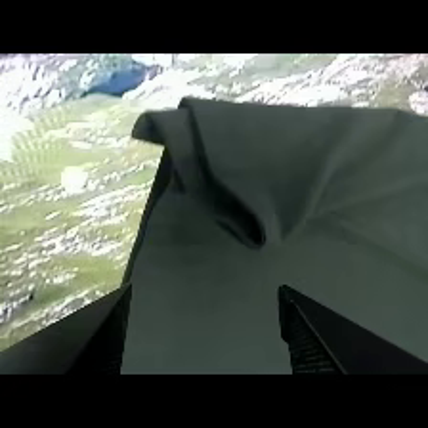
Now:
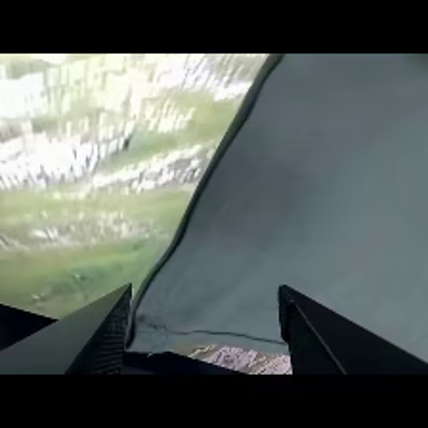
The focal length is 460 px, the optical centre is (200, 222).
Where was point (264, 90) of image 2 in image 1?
[135, 268]
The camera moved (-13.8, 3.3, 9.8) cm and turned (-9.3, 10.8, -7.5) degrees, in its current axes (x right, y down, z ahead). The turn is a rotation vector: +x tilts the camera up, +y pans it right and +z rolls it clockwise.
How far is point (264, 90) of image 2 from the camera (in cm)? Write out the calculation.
In image 1: (135, 268)
Lens distortion: small
Corrected for the turn = (135, 268) rotated by (9.3, -10.8, 7.5) degrees = (42, 178)
Parallax in x = 42 − 264 = -222 px
Pixels from centre = 42 − 200 = -158 px
Depth = (focal length × move right − pixels from centre × move ahead) / parallax = (460 × (-13.8) − (-158) × 9.8) / (-222) = (-6348 − (-1548.4)) / (-222) = -4799.6 / (-222) = 21.6 cm
